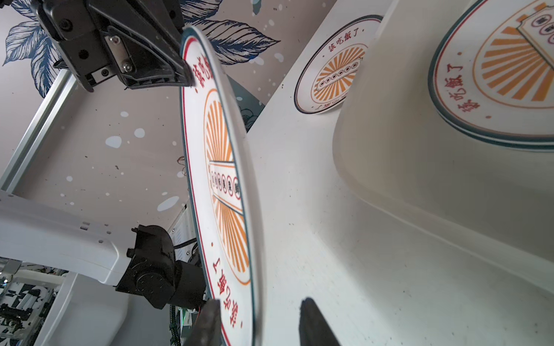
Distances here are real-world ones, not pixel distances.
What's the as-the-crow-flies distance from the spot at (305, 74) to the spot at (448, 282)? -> 39.8 centimetres
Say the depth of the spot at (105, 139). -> 56.0 centimetres
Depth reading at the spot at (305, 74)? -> 49.5 centimetres
